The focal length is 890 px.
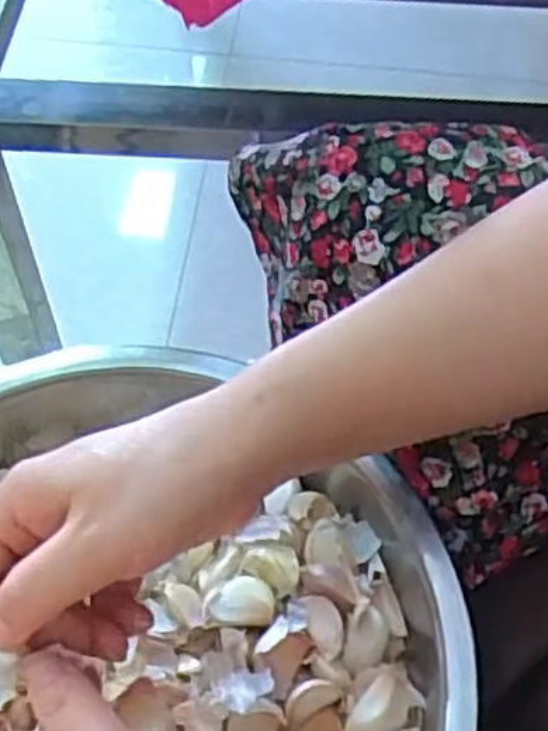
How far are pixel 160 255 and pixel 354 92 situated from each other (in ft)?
1.596

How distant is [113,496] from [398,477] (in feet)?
0.533

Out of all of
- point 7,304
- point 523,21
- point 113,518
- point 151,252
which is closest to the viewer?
point 113,518

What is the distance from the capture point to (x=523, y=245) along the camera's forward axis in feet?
1.085

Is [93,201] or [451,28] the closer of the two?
[451,28]

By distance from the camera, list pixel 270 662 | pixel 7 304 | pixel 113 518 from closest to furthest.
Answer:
pixel 113 518
pixel 270 662
pixel 7 304

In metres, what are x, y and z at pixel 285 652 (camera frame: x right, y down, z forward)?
(0.005, 0.122, 0.387)

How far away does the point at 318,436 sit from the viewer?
0.333 metres

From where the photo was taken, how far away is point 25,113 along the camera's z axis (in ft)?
1.733

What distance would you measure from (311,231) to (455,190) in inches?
2.81

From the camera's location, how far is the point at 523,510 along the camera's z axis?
0.415 meters

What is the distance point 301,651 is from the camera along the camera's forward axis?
388 mm

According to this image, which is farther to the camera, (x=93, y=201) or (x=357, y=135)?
(x=93, y=201)

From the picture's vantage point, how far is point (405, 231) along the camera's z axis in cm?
39.1

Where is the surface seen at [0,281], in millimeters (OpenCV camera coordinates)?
(-197, -61, 655)

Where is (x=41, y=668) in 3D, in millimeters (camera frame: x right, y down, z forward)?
(-79, 103, 315)

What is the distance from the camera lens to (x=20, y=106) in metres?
0.531

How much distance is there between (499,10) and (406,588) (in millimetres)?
281

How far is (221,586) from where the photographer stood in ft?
1.335

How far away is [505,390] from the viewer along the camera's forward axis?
1.135 ft

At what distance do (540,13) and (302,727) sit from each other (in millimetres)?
346

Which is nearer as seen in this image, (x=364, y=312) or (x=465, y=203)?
(x=364, y=312)

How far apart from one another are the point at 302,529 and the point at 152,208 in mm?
631
